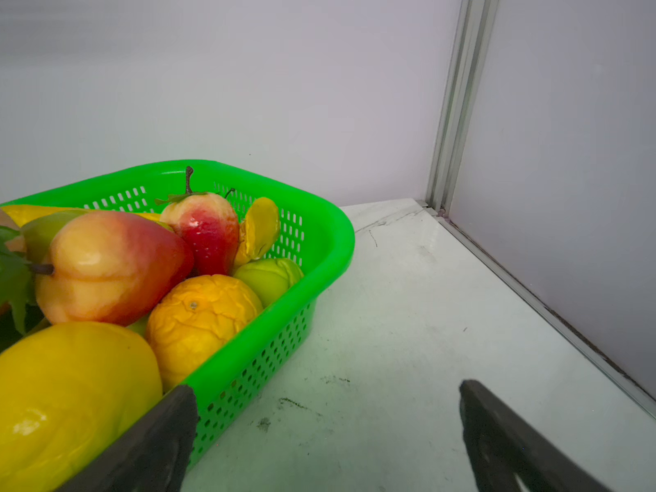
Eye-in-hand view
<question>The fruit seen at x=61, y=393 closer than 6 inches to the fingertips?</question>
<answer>yep</answer>
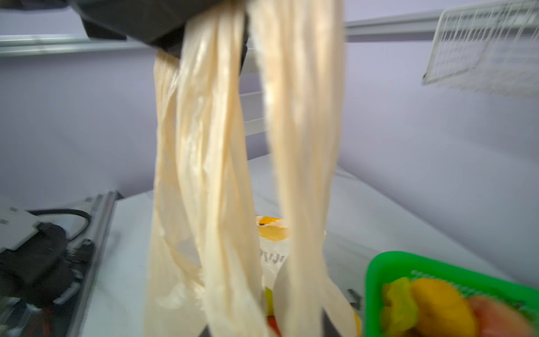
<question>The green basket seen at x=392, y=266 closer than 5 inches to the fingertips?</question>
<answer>nope</answer>
